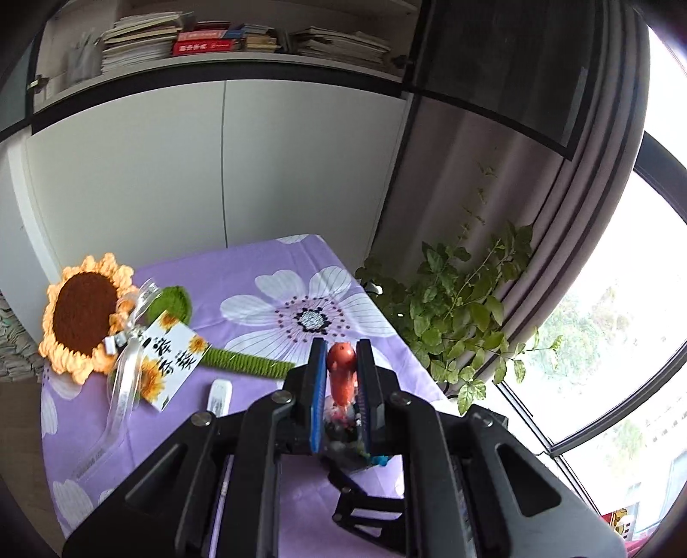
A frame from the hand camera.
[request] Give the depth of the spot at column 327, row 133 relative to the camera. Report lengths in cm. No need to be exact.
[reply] The spot at column 327, row 133 sits about 61 cm away.
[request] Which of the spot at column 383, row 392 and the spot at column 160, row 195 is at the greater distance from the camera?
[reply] The spot at column 160, row 195 lies farther out.
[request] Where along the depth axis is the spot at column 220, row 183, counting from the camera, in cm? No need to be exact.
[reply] 56 cm, roughly.
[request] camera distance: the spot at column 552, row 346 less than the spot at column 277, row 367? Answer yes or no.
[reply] No
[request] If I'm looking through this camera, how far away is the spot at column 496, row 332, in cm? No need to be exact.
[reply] Looks like 61 cm.
